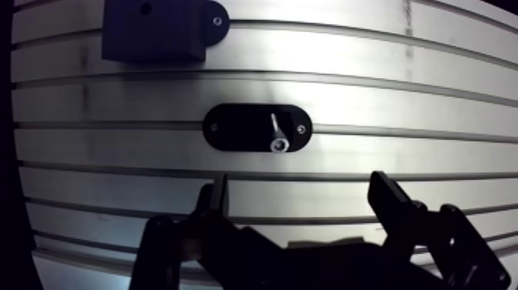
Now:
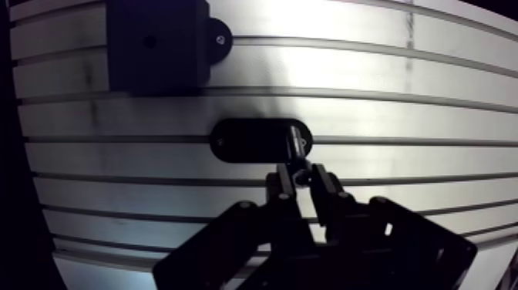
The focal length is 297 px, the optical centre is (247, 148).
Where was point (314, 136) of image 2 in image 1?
[313, 125]
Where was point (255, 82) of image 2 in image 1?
[252, 66]
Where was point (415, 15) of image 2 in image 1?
[412, 3]
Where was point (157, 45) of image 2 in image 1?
[153, 11]
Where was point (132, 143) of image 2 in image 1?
[121, 129]
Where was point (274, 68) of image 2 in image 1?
[272, 51]
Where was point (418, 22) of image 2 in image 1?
[415, 10]
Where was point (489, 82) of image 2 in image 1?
[491, 73]
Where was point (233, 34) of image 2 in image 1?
[230, 17]
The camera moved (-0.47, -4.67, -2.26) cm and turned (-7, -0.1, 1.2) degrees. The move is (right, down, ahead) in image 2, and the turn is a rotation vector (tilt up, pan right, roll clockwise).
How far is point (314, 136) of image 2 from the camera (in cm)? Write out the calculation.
In image 1: (313, 125)
Lens distortion: small
With the camera's turn undone = (313, 125) rotated by (7, 0.1, -1.2) degrees = (314, 87)
Disparity in y = 87 - 136 = -49 px
Pixels from centre = 87 - 148 = -61 px
Depth = (focal length * move down - pixels from centre * move ahead) / disparity = (297 * (-4.67) - (-61) * (-2.26)) / (-49) = (-1386.99 - 137.86) / (-49) = -1524.85 / (-49) = 31.1 cm
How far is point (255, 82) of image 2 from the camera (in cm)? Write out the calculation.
In image 1: (252, 66)
Lens distortion: small
With the camera's turn undone = (252, 66) rotated by (7, 0.1, -1.2) degrees = (251, 25)
Disparity in y = 25 - 82 = -57 px
Pixels from centre = 25 - 148 = -123 px
Depth = (focal length * move down - pixels from centre * move ahead) / disparity = (297 * (-4.67) - (-123) * (-2.26)) / (-57) = (-1386.99 - 277.98) / (-57) = -1664.97 / (-57) = 29.2 cm
